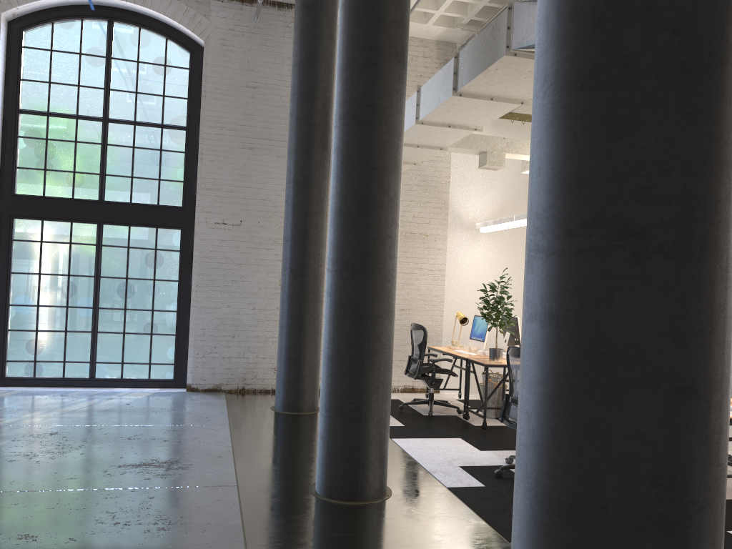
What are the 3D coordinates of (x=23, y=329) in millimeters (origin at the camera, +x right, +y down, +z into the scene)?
(-4503, 591, 8344)

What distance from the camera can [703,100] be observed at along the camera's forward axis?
4.84ft

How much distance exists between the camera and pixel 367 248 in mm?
4470

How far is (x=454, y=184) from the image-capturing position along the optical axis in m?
9.43

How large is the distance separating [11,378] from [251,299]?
3234mm

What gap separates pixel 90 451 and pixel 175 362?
3.36m

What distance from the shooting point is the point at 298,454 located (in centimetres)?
563

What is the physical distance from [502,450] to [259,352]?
3895 mm

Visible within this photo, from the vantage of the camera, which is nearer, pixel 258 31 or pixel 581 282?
pixel 581 282

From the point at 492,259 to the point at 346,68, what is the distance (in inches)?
219

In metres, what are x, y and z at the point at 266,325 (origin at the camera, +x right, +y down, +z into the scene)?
(-1.37, 0.57, 8.78)

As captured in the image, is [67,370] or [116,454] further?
[67,370]

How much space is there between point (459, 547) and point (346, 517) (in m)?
0.80

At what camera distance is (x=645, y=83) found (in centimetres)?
148

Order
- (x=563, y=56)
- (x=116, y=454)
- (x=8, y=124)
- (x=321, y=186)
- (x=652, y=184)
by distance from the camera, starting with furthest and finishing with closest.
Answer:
(x=8, y=124) → (x=321, y=186) → (x=116, y=454) → (x=563, y=56) → (x=652, y=184)

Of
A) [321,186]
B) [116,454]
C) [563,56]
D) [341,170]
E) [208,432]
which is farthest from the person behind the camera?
[321,186]

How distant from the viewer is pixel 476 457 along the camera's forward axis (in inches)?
230

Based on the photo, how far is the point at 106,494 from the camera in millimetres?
4378

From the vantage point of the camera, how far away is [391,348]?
4.62m

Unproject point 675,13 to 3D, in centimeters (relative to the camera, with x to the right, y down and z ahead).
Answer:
(72, -63, 147)

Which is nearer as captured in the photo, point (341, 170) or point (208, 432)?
point (341, 170)

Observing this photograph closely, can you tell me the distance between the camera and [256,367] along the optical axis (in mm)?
8756

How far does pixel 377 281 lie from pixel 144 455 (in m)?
2.60
